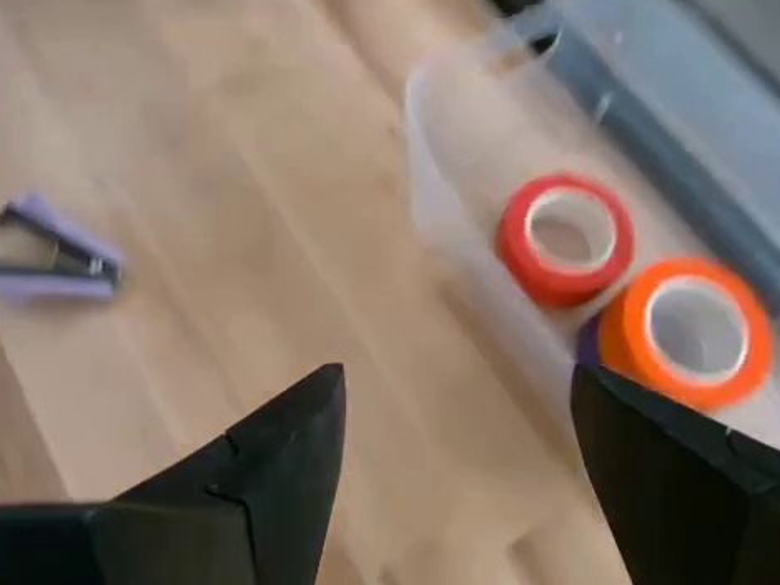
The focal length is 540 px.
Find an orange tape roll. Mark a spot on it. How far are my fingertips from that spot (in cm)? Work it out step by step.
Where the fingertips would meet: at (467, 384), depth: about 10.9 cm
Orange tape roll: at (687, 333), depth: about 21.9 cm
Forward = object depth - fingertip depth = 21.9 - 10.9 = 11.0 cm
Right of the fingertips: about 10.1 cm
Down from the fingertips: about -0.2 cm
Straight-line distance = sqrt(forward^2 + right^2 + down^2) = sqrt(11.0^2 + 10.1^2 + (-0.2)^2) = 14.9 cm
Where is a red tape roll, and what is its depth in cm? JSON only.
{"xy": [566, 238], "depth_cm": 26.6}
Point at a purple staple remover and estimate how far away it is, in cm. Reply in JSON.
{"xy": [83, 261], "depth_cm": 24.2}
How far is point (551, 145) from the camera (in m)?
0.304
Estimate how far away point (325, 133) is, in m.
0.296
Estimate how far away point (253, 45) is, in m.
0.314
